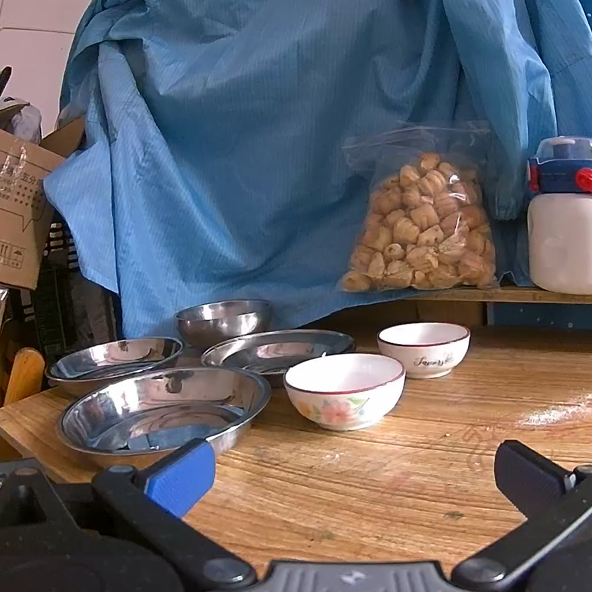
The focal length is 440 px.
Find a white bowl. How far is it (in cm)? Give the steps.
Pixel: (327, 395)
Endpoints: (289, 396), (402, 387)
Span in the image = √((402 − 289)² + (396 − 387)²) = 113 px
Real span ≈ 7.9 cm
Depth = focal length × real span / span in the image = 440 × 7.9 / 113 = 30.8 cm
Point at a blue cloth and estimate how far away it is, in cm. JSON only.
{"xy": [222, 69], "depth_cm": 47.9}
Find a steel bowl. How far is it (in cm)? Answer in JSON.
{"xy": [153, 349], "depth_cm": 46.9}
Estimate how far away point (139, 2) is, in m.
0.47
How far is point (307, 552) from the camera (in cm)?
18.6
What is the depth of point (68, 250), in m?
0.75
